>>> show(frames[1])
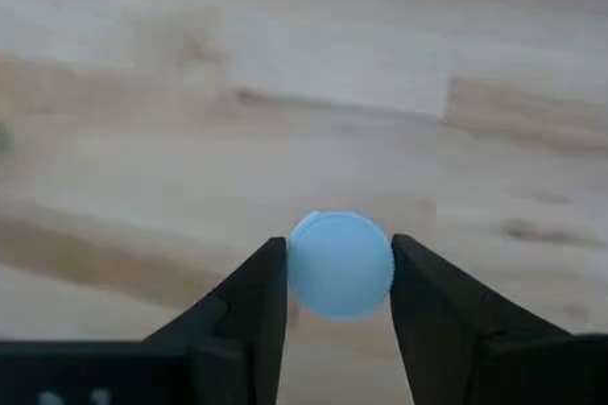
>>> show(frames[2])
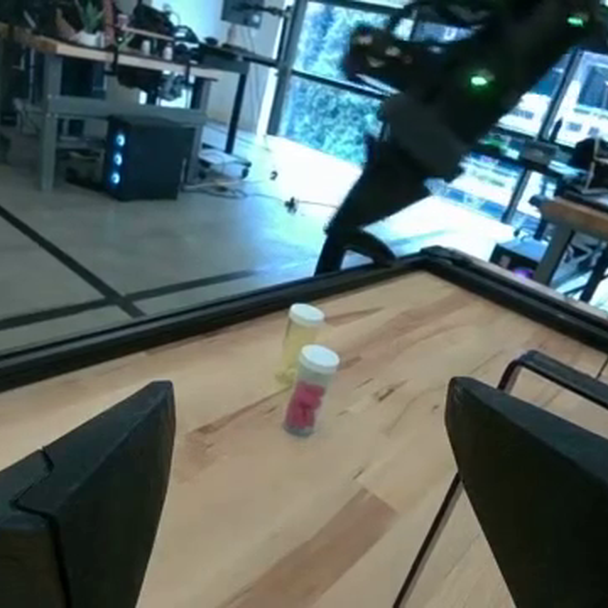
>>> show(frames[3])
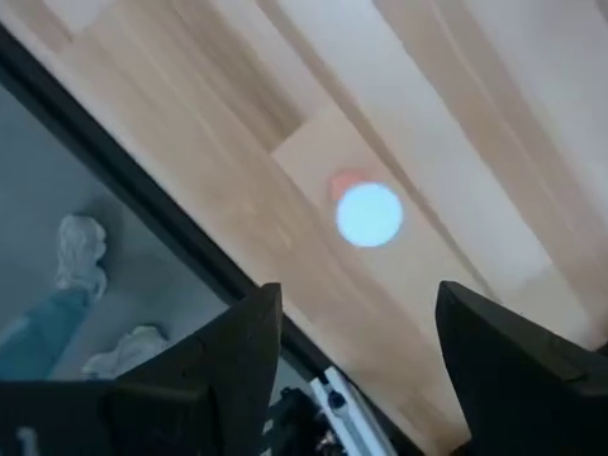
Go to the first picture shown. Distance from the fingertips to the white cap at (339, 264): 11mm.
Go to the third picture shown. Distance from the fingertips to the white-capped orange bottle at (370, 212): 60mm.
